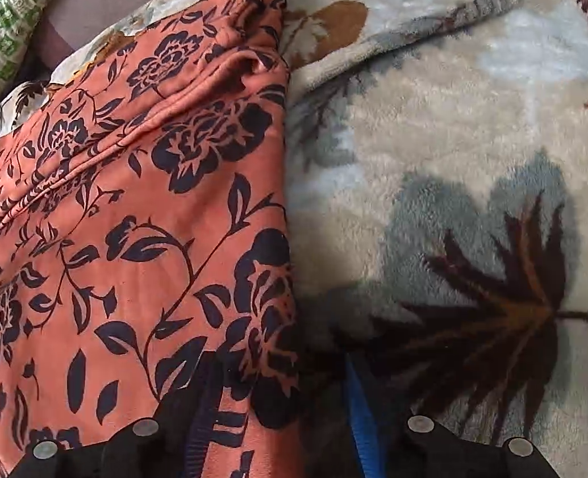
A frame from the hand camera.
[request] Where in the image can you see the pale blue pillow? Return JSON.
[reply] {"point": null}
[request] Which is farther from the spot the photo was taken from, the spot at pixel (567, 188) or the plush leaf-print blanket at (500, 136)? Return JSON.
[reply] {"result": "plush leaf-print blanket at (500, 136)"}
